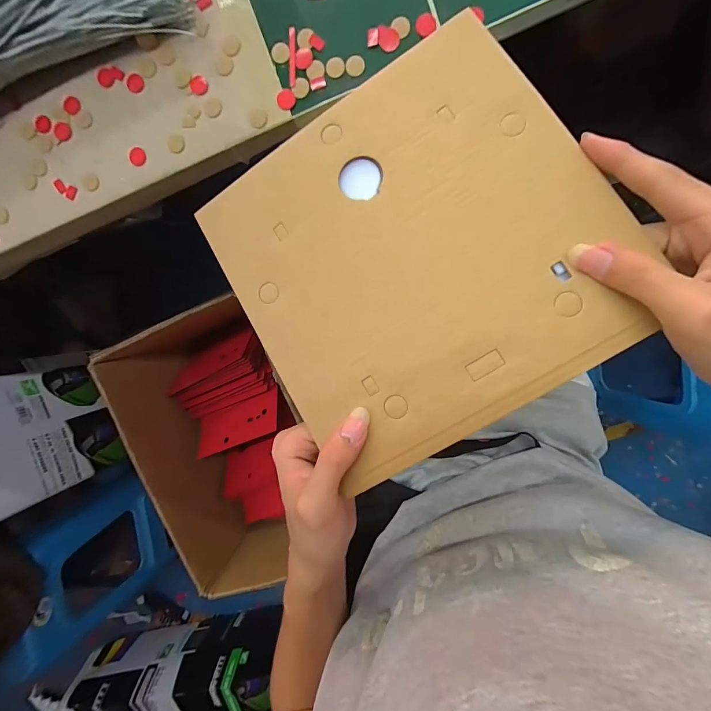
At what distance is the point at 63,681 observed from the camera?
1520mm

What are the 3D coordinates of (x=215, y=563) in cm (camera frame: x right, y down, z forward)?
(-30.1, 45.0, 74.3)

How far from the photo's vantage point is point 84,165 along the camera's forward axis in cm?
27.8

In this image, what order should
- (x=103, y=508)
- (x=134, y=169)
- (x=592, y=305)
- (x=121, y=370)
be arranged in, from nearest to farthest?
1. (x=592, y=305)
2. (x=134, y=169)
3. (x=121, y=370)
4. (x=103, y=508)

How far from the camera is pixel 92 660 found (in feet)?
4.226

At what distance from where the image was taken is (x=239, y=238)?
8.96 inches

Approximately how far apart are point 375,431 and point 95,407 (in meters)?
0.796

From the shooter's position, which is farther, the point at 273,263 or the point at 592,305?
the point at 273,263

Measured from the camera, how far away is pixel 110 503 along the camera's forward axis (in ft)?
3.095

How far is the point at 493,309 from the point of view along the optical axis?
0.621 ft

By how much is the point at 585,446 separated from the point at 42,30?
59.1 centimetres

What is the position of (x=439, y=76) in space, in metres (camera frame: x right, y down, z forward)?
(0.052, -0.170, 0.204)

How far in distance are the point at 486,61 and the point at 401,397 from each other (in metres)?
0.206

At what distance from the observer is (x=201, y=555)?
2.368 feet

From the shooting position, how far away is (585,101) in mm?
738

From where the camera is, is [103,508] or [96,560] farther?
[96,560]

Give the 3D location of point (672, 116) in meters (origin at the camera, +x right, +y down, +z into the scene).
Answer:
(0.653, -0.491, 0.680)

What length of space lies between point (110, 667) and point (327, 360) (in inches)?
69.03

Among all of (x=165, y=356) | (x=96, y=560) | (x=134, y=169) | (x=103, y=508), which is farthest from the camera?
(x=96, y=560)

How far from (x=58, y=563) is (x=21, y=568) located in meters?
0.078

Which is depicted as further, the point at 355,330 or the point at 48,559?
the point at 48,559

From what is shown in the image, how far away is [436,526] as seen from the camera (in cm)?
32.4

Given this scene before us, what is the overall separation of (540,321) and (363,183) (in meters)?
0.136
